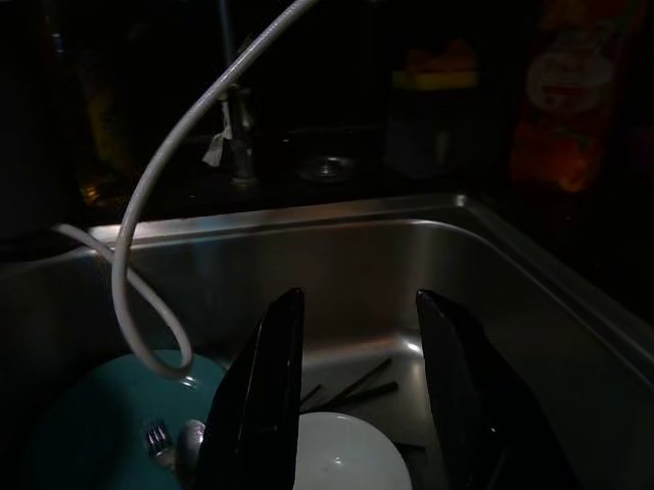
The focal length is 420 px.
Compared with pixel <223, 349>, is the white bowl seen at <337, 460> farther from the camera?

no

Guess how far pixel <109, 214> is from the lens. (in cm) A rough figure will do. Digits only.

44

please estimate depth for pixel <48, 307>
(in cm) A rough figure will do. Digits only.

42

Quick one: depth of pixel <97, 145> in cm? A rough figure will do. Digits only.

42

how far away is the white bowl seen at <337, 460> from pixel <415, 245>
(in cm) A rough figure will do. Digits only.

24

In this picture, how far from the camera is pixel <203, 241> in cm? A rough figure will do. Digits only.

44

